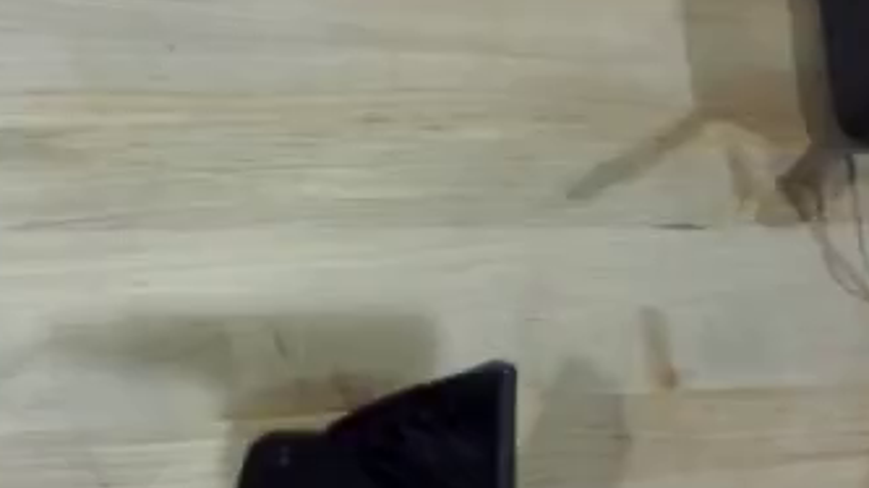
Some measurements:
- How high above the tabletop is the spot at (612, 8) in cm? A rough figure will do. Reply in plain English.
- Its height is 0 centimeters.
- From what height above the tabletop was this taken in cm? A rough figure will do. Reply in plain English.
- It's 47 centimeters up.
